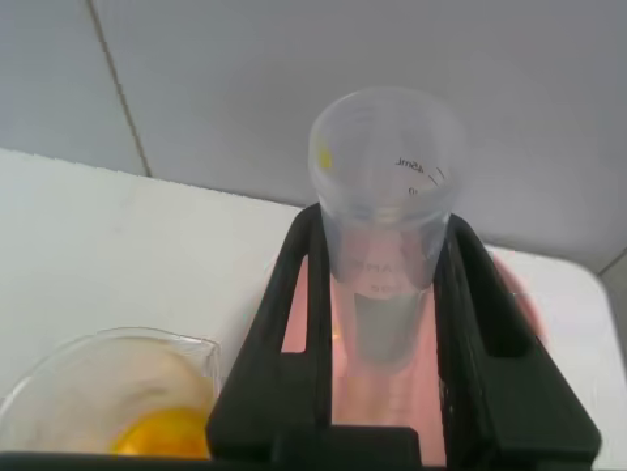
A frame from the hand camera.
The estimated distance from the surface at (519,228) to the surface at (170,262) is 0.274m.
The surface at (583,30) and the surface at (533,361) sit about 0.215m from each other.
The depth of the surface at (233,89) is 0.285m.
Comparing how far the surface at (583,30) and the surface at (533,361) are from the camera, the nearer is the surface at (533,361).
